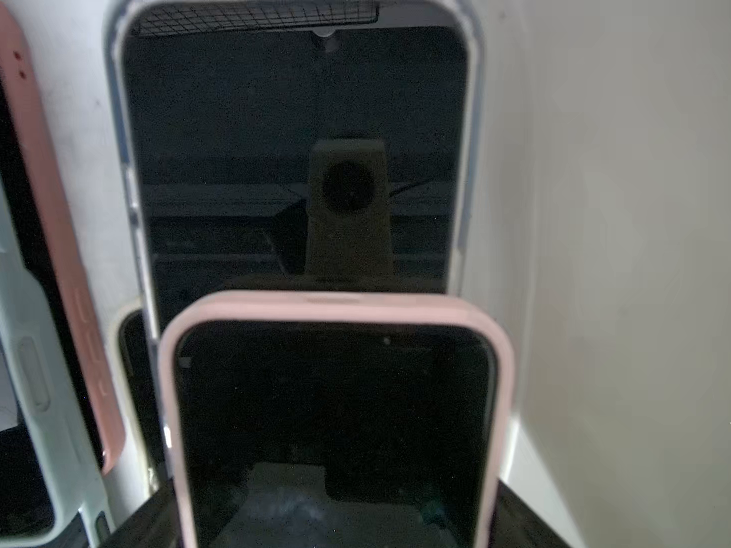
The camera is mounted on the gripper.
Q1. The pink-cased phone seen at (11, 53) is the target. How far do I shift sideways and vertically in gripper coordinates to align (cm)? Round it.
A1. Left by 9 cm / up by 10 cm.

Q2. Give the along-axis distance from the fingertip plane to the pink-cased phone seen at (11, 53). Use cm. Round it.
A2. 5 cm.

